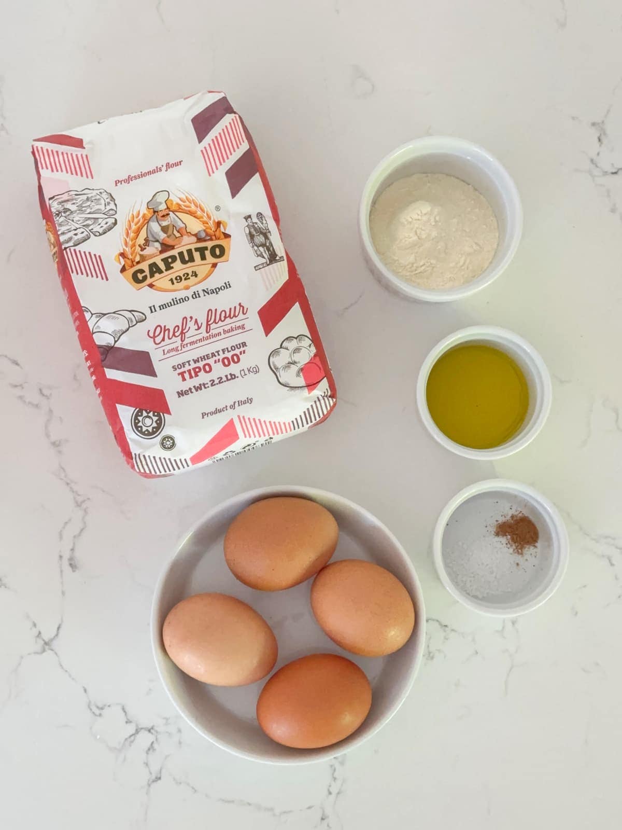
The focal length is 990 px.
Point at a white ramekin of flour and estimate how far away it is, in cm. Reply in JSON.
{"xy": [443, 218], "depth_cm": 52.0}
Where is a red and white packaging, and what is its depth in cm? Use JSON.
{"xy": [182, 285], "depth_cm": 48.6}
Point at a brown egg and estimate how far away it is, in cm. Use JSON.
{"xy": [314, 701], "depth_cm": 47.4}
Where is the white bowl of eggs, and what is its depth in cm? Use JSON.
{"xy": [288, 626], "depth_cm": 51.8}
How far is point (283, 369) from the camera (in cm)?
48.6
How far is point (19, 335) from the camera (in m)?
0.54
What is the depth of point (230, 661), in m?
0.47
